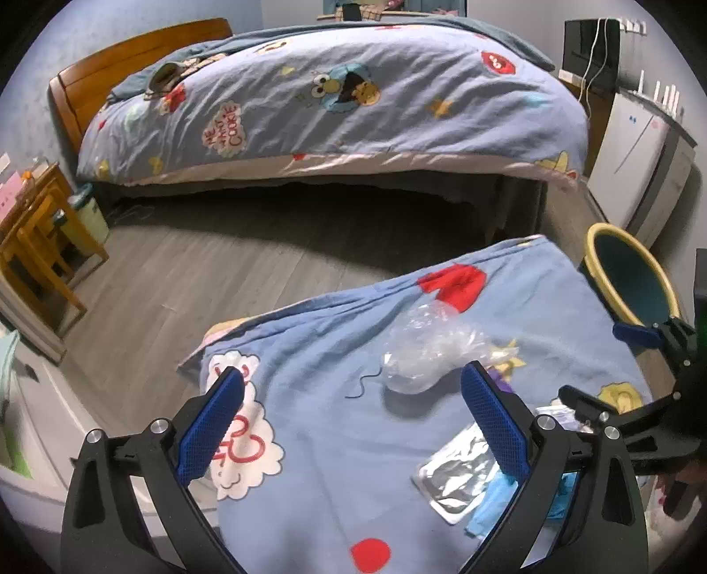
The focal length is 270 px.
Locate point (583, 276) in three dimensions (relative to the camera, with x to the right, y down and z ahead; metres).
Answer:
(0.345, -0.023, 0.300)

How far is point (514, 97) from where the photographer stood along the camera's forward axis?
1.040 feet

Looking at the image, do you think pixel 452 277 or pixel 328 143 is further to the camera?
pixel 328 143

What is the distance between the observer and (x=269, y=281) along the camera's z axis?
0.641 metres

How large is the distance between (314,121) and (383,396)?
0.539 m

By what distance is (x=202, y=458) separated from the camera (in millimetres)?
65

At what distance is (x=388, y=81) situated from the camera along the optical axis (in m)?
0.413

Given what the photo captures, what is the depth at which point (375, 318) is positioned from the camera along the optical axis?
0.913ft

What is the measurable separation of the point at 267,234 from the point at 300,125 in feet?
1.103

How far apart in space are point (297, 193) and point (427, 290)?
0.700 meters

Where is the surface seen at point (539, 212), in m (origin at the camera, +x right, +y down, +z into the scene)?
(0.435, -0.186, 0.513)

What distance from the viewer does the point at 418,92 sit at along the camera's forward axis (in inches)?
15.90

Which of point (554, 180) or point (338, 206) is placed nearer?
point (554, 180)

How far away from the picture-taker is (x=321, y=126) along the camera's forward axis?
498 mm

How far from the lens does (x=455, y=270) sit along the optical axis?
1.009 feet

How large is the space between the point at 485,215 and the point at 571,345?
1.358ft

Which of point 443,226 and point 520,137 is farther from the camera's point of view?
point 443,226

